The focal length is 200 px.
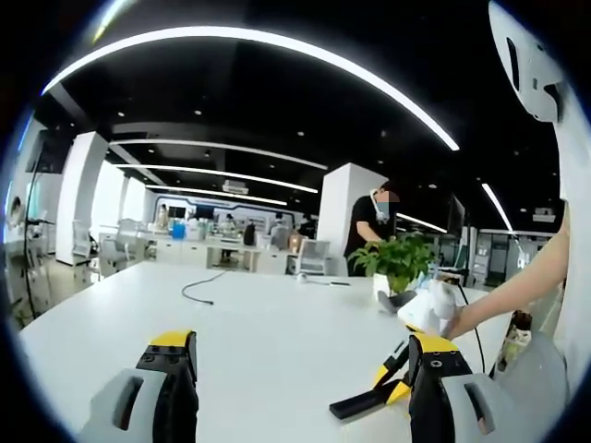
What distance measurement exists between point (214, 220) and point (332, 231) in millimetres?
2968

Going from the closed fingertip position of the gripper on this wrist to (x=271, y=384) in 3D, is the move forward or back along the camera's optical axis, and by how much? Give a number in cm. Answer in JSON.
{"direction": "forward", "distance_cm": 13.6}

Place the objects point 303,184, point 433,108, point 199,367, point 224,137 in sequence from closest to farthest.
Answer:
point 199,367 → point 433,108 → point 224,137 → point 303,184

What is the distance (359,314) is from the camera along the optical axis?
0.656 meters

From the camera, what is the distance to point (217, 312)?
0.516 m

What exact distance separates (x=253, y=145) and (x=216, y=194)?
2.262 meters

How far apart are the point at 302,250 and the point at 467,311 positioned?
8.543ft

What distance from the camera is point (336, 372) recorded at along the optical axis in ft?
1.032

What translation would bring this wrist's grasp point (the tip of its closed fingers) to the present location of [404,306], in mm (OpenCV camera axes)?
(145, 48, 121)

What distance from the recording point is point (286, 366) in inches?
12.61

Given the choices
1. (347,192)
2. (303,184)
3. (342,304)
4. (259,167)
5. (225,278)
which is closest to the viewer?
(342,304)

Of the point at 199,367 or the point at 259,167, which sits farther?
the point at 259,167

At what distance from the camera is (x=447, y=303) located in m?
0.191

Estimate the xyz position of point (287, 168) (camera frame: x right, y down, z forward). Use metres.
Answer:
(-0.424, -1.588, 4.192)

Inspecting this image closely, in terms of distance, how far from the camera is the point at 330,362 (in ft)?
1.152

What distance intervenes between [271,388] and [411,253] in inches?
28.24

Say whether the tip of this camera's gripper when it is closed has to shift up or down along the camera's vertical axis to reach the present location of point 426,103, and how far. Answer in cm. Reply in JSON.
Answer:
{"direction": "up", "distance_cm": 146.9}

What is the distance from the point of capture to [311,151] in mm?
3192

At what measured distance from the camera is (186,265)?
2218 millimetres

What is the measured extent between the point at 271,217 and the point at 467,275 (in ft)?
13.638

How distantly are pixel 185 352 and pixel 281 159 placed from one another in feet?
13.435

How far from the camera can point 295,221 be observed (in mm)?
4851

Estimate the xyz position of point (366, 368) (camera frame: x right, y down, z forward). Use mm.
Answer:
(123, 268, 326)

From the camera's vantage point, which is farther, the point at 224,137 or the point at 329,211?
the point at 329,211

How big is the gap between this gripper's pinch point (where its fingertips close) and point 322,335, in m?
0.410

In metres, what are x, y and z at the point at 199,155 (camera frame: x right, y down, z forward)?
(-2.337, -1.815, 3.503)

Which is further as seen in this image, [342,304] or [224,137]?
[224,137]
